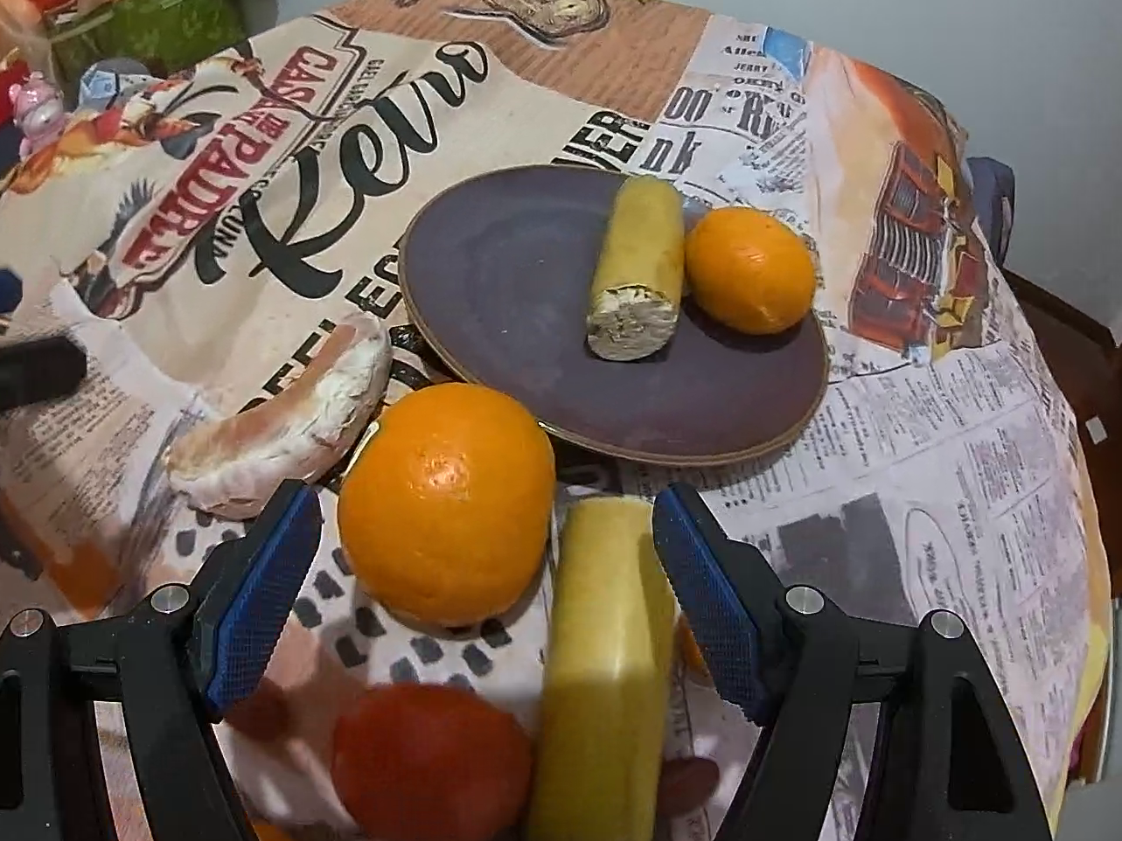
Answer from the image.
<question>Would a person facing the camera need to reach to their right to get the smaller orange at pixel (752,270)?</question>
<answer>no</answer>
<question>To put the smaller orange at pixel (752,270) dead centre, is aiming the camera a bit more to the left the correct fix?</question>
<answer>no</answer>
